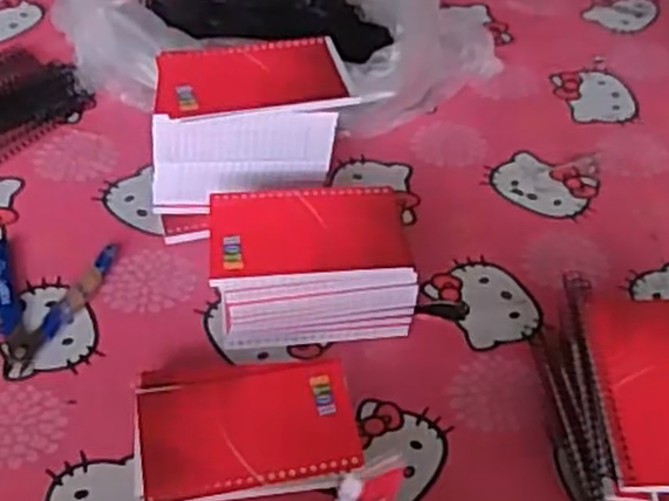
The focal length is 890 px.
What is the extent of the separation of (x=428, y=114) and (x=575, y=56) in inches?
7.35

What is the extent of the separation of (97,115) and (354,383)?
36.0cm

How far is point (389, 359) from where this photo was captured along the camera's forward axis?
624mm

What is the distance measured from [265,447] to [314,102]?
10.37 inches

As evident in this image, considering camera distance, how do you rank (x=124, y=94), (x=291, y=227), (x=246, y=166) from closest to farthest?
(x=291, y=227) → (x=246, y=166) → (x=124, y=94)

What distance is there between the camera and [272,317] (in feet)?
1.995

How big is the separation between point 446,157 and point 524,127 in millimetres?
87

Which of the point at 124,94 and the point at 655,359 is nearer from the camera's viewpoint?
the point at 655,359

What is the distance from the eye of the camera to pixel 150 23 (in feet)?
2.547

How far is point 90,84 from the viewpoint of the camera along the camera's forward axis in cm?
81.6

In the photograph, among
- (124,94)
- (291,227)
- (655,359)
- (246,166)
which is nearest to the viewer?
(655,359)

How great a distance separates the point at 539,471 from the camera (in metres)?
0.565

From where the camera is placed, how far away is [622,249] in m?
0.707

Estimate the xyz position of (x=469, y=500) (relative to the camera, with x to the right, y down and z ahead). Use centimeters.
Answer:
(8.4, 15.7, 55.1)

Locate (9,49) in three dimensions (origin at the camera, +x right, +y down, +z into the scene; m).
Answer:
(-0.308, -0.191, 0.863)

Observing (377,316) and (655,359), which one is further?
(377,316)

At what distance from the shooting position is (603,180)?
75.9cm

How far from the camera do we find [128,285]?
2.185ft

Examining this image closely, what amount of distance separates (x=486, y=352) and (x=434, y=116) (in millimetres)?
266

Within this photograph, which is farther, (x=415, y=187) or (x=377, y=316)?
(x=415, y=187)

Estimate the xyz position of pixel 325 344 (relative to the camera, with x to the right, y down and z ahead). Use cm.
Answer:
(-0.7, 6.7, 63.3)

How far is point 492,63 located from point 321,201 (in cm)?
28.7

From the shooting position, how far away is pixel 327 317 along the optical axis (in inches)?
24.50
